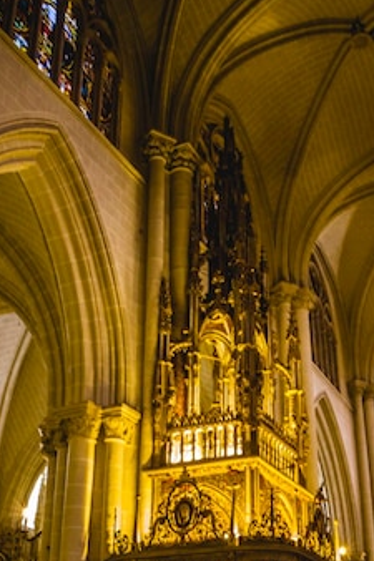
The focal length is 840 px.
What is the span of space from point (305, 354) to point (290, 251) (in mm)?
2889

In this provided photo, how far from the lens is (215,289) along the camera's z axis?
15989 millimetres

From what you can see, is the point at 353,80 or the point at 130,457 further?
the point at 353,80

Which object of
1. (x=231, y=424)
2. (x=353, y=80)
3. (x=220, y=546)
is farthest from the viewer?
(x=353, y=80)

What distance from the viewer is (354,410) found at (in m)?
27.2

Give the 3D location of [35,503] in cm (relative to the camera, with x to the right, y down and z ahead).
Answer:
(-500, 736, 2708)

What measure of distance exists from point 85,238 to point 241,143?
803 centimetres

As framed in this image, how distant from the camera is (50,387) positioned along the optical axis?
15.0m

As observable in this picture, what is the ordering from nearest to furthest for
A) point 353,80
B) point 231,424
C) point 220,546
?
point 220,546 < point 231,424 < point 353,80

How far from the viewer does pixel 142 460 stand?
1432 centimetres

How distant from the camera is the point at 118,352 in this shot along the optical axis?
15137 mm

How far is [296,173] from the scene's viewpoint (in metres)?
22.5

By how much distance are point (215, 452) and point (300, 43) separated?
11148mm

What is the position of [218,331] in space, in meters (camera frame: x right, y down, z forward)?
(0.59, 0.95, 15.70)

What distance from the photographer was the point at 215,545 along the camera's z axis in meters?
11.4

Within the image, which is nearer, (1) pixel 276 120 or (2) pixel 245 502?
(2) pixel 245 502

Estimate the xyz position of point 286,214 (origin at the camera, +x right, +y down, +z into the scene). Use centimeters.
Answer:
(266, -172, 2255)

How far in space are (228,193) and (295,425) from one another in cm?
510

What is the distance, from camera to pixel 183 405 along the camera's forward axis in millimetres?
14938

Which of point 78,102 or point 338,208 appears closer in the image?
point 78,102

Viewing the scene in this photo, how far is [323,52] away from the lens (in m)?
21.0

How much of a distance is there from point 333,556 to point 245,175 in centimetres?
1168

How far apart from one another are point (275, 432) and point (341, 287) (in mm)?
13536
